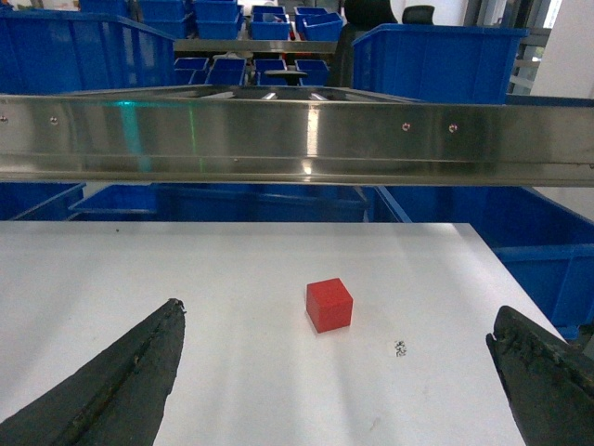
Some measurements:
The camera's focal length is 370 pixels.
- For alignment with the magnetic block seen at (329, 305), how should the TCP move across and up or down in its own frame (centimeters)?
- 1.3 cm right; 16.8 cm down
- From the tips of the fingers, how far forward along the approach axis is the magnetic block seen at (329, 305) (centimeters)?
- 19.3 cm
